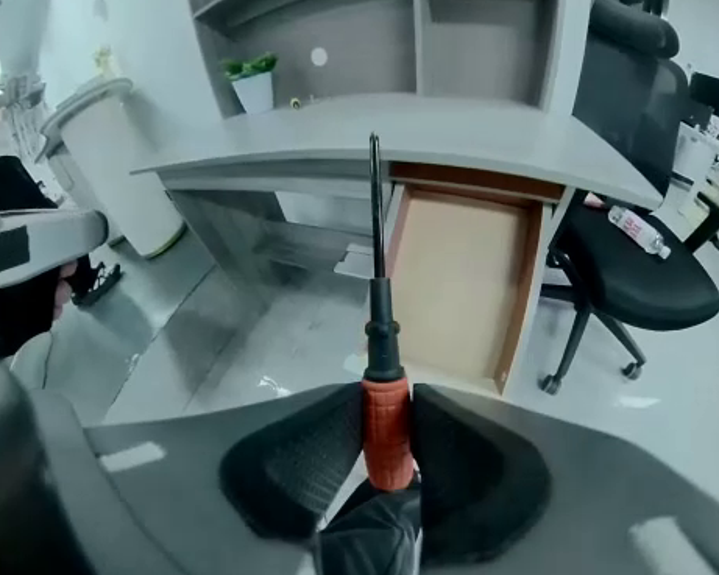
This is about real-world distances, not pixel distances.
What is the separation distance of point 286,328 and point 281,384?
0.23m

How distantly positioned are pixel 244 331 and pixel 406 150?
1011mm

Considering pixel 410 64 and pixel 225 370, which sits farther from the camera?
pixel 225 370

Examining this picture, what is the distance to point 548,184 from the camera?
196 millimetres

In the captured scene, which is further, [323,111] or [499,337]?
[323,111]

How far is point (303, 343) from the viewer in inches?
36.11

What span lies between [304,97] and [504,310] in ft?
2.50

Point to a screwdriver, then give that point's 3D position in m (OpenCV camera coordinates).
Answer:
(386,416), at (0.011, 0.059, 0.101)

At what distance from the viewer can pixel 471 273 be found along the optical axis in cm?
30.1

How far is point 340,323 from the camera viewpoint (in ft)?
3.12

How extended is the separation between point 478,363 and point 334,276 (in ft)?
2.88

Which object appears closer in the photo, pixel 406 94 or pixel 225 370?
pixel 406 94

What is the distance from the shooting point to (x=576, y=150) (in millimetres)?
174

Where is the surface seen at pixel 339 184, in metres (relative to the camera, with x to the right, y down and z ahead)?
(-0.030, -0.142, 0.311)

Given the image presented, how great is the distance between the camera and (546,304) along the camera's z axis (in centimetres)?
84.8

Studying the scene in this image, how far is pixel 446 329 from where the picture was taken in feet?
1.02

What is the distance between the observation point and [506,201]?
274 mm

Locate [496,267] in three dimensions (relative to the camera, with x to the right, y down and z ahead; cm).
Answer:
(18.7, -2.6, 28.9)
